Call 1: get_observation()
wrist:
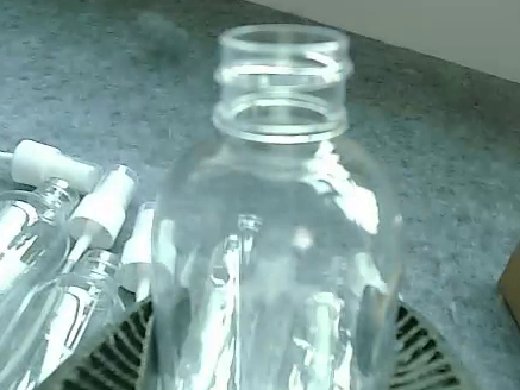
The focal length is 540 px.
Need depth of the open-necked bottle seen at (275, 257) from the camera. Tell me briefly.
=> It's 9.8 centimeters away.
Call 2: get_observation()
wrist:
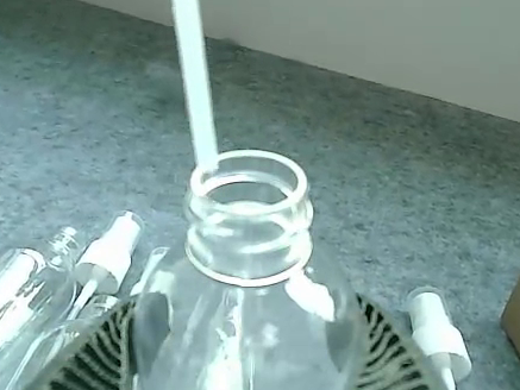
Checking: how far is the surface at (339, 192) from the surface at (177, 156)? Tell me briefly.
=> Roughly 10.9 centimeters in a straight line.
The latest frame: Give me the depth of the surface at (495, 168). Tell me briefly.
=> Maybe 37.7 centimeters.
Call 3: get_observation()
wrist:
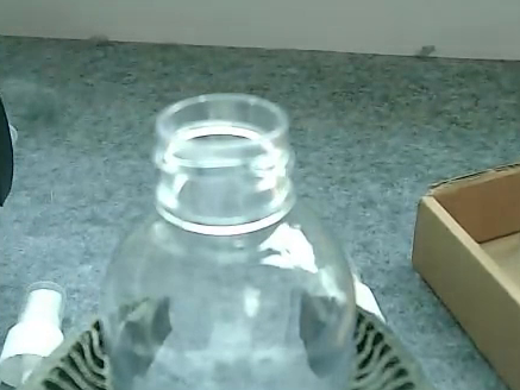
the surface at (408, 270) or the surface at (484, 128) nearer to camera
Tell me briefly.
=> The closer one is the surface at (408, 270).
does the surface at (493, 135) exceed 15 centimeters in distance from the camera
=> Yes.
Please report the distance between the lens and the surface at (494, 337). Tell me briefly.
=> I'd estimate 20.1 centimeters.
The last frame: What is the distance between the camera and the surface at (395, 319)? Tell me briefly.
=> It's roughly 23.0 centimeters from the lens.
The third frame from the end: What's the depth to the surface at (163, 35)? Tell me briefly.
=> Close to 42.0 centimeters.
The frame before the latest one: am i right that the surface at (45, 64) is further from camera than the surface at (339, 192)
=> Yes.
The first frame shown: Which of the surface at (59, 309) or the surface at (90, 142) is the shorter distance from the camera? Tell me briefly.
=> I'd say the surface at (59, 309).
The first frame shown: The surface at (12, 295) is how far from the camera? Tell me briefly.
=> I'd say 22.4 centimeters.
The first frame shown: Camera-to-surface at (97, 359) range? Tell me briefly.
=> Depth: 9.5 centimeters.
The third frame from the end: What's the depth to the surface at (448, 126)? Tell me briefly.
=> Somewhere near 36.7 centimeters.
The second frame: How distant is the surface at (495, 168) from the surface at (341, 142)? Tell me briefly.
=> Estimated: 10.7 centimeters.
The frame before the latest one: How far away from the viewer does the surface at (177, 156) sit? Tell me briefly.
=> It's roughly 35.6 centimeters from the lens.
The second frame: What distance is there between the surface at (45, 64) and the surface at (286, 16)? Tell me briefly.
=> My estimate is 20.9 centimeters.
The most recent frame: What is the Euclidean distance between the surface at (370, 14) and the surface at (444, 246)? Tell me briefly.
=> I'd say 24.6 centimeters.
